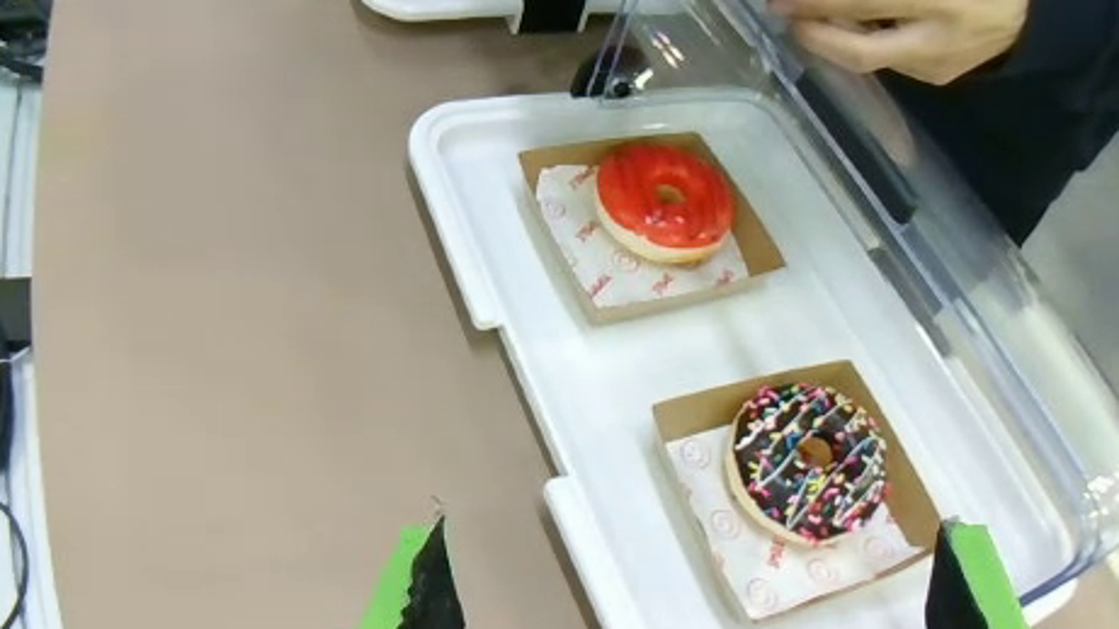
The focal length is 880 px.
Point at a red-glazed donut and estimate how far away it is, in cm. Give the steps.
Position in the image: (663, 202)
Edges: (598, 182), (730, 226)
Size in pixels = √((730 - 598)² + (226 - 182)²) = 139 px
True size ≈ 8.9 cm
Depth = focal length · true size / size in pixels = 880 · 8.9 / 139 = 56.3 cm
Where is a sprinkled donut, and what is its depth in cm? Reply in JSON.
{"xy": [809, 452], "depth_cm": 47.4}
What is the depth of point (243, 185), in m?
0.512
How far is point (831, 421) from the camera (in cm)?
48.9
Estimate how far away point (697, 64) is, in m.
0.734
